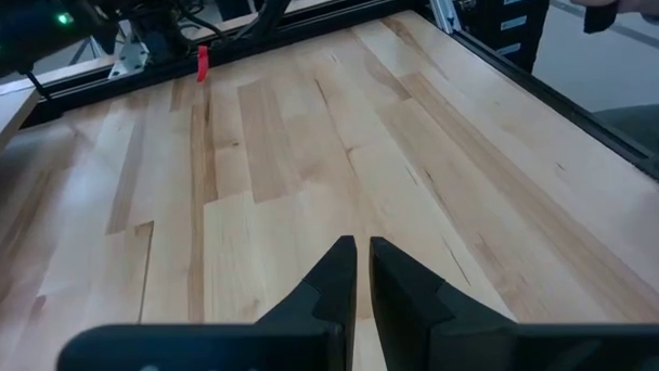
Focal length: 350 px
In this image, the depth of pixel <616, 307> is roughly 0.189 metres.
The distance from the camera to pixel <435, 191> is 0.269 metres.
From the lens, pixel <620, 101> is about 1.538 metres away.
The depth of pixel <312, 226> is 0.268 metres.
Depth comparison of pixel <604, 291> and pixel <128, 148>: the farther is pixel <128, 148>.
The distance from the camera to pixel <280, 61> comes out to 0.481 metres.
